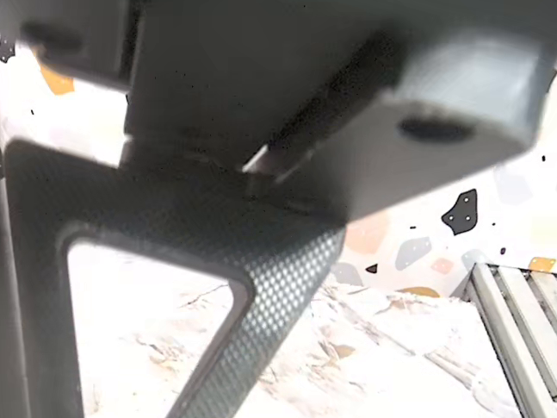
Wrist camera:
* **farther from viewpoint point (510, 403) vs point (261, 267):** Point (510, 403)
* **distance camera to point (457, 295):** 0.694m
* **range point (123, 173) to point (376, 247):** 0.586m
